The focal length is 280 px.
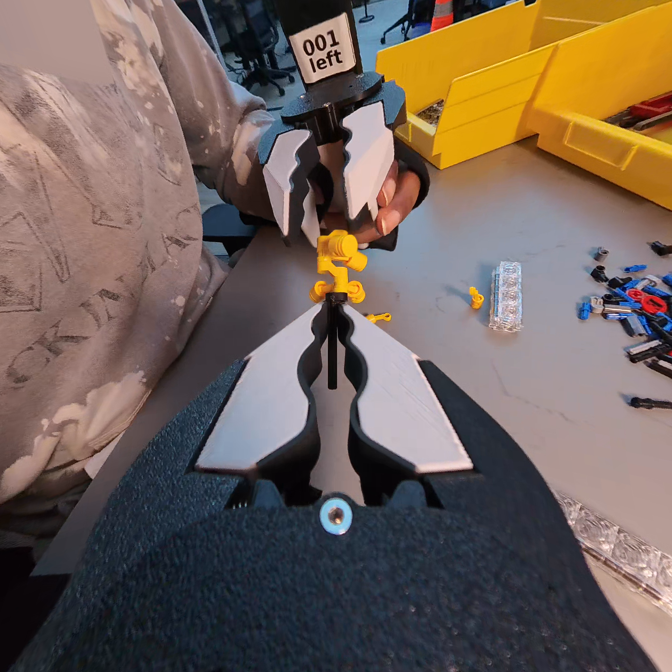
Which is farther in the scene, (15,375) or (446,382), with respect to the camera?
(15,375)

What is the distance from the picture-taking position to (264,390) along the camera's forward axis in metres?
0.084

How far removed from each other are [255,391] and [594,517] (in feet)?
0.621

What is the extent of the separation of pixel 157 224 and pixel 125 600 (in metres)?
0.293

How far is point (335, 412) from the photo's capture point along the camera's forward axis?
8.96 inches

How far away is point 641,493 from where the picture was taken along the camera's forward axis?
0.163 m

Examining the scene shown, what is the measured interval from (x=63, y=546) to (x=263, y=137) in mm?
330

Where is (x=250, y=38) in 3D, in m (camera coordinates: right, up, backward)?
(-0.876, 3.031, -2.874)

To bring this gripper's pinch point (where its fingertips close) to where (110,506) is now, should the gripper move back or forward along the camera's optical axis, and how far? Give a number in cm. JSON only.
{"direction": "back", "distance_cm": 9.6}

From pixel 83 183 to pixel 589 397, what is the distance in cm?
39.0

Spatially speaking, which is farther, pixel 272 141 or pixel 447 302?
pixel 447 302

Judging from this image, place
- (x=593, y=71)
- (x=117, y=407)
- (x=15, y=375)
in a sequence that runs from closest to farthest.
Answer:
(x=15, y=375) < (x=117, y=407) < (x=593, y=71)

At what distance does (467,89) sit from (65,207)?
40.8 cm

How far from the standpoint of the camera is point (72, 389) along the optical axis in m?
0.227

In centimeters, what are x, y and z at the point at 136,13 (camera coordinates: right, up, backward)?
(-17.7, 28.6, -25.0)

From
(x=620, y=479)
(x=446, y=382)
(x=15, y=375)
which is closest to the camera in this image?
(x=446, y=382)

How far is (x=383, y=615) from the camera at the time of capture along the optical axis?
4.1cm

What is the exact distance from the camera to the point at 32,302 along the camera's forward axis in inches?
7.56

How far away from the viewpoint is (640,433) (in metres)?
0.179

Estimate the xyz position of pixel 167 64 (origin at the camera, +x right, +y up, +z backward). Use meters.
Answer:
(-0.173, 0.278, -0.289)

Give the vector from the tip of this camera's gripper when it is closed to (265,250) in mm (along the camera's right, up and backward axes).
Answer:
(-93, 99, -221)

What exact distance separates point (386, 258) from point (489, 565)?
11.91 inches

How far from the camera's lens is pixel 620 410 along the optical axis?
0.189m

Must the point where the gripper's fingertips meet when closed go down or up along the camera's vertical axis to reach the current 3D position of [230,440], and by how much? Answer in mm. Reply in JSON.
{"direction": "down", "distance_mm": 40}

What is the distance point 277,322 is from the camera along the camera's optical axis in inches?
11.65

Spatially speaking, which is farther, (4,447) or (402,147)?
(4,447)

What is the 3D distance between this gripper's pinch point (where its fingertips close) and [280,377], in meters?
0.071
